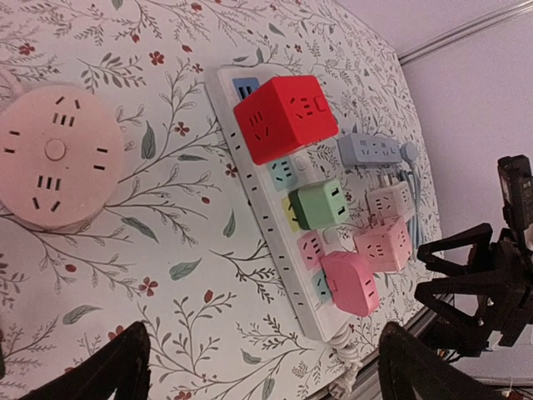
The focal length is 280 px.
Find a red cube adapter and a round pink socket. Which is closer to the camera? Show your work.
Red cube adapter: pixel (286, 116), depth ≈ 20.8 cm
Round pink socket: pixel (62, 145), depth ≈ 15.3 cm
Comparison: 15.3 < 20.8
Closer: round pink socket
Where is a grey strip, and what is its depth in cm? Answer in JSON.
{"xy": [419, 53], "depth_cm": 72.8}
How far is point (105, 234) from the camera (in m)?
0.19
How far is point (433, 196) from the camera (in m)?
0.66
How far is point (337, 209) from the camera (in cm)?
24.8
